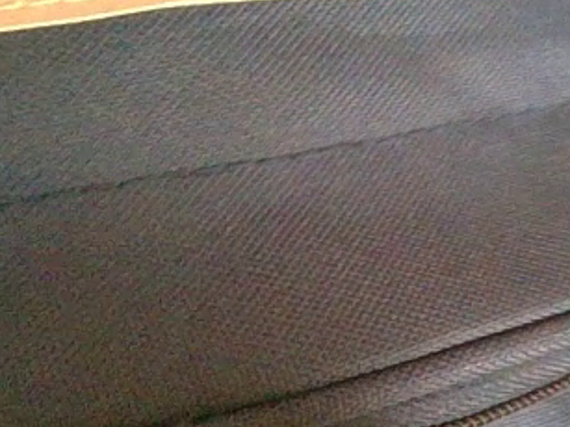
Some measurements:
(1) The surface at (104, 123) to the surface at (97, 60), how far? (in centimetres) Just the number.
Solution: 0.7
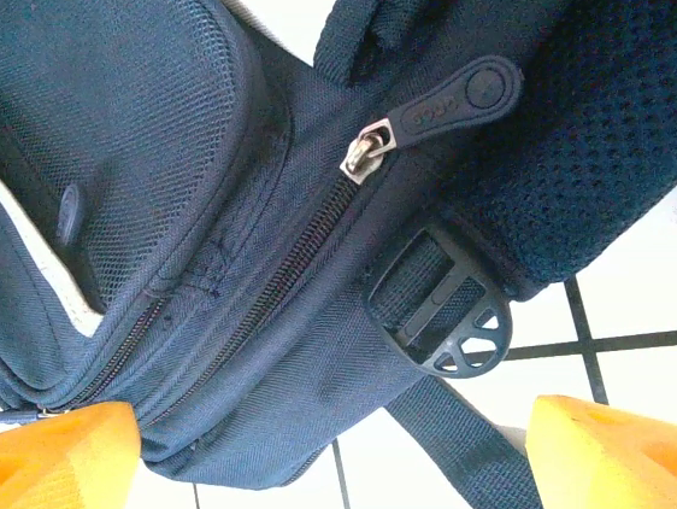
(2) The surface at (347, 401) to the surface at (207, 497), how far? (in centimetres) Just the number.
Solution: 14.6
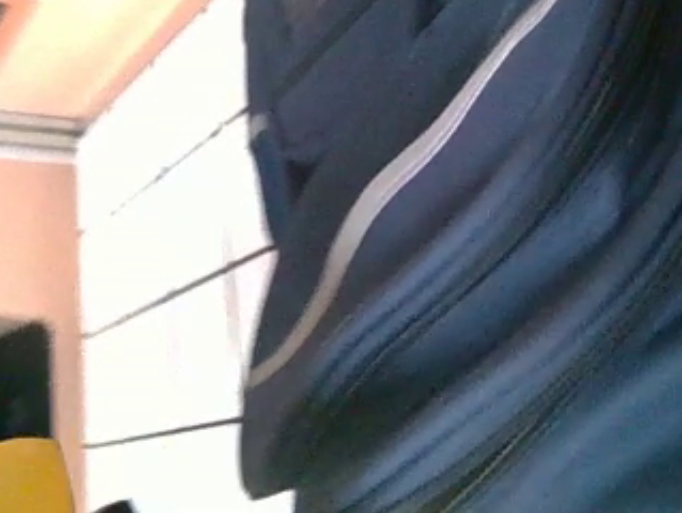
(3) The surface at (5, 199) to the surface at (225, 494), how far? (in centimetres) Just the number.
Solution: 46.3
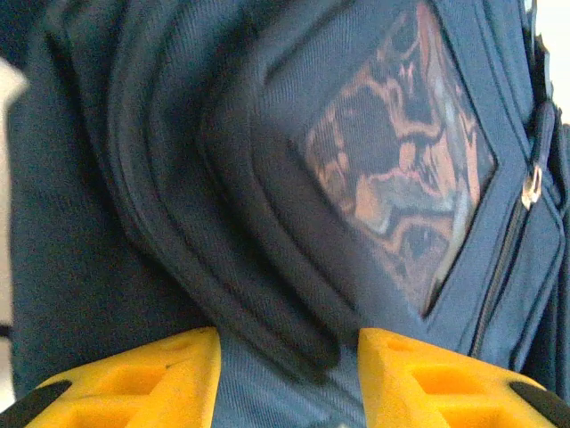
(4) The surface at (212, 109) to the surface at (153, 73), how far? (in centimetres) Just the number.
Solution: 1.4
